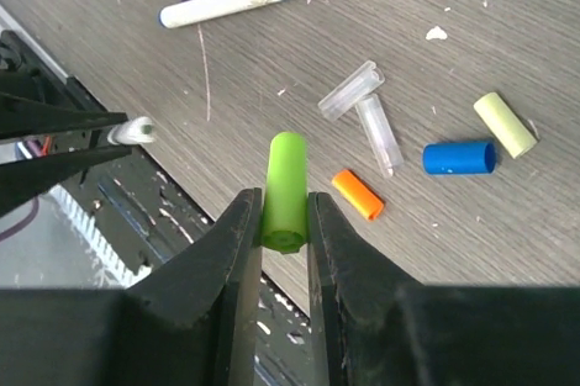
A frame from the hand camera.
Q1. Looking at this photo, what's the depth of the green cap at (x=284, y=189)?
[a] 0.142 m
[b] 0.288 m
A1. a

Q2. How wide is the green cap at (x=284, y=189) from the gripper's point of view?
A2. 0.011 m

